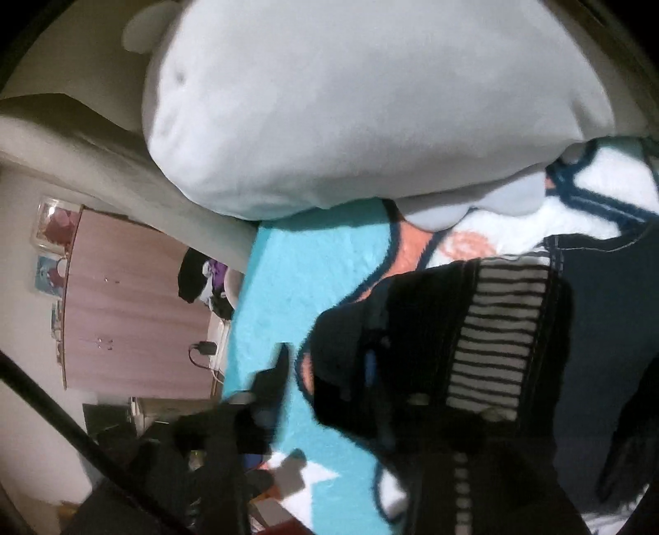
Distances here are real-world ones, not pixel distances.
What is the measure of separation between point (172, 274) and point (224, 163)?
1515 millimetres

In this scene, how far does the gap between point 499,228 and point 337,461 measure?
0.191m

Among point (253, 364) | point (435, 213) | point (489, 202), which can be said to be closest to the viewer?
point (489, 202)

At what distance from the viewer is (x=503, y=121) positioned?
0.067m

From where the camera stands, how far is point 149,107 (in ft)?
0.414

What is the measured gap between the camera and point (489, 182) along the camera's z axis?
4.52 inches

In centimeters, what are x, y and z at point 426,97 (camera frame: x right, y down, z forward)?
(3.6, -6.6, 6.7)

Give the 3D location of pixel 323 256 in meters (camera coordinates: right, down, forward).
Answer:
(-0.002, -0.023, 0.207)

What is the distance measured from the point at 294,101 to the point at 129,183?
0.235 meters

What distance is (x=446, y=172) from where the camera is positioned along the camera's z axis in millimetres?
107

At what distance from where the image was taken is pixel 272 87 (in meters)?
0.079

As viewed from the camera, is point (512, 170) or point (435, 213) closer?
point (512, 170)

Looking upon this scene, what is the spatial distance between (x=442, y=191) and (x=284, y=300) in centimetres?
15.7

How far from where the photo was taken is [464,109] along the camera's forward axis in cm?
6.7

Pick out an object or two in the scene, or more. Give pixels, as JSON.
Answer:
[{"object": "dark denim garment", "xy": [610, 329]}, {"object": "dark pants", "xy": [420, 338]}]

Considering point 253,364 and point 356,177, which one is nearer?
point 356,177

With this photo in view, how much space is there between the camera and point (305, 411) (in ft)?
0.593

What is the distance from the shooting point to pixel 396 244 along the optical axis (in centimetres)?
16.7
